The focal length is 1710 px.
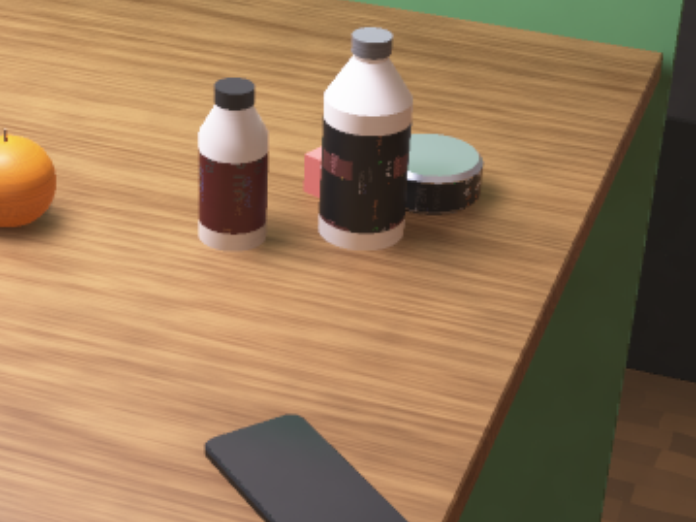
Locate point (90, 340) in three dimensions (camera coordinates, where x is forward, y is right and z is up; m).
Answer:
(1.189, -0.179, -0.055)

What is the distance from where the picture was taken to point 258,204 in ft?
4.259

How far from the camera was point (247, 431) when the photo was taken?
3.578 feet

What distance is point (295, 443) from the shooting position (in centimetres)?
108.2

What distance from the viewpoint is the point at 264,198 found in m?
1.304

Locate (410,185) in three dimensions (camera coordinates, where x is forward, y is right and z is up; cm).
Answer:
(136.0, 4.9, 6.0)

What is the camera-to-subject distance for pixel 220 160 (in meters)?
1.270

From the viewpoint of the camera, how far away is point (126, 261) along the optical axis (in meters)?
1.287

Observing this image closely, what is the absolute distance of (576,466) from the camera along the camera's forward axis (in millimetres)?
1946

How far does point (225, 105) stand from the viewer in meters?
1.260

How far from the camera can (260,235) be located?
1315 mm
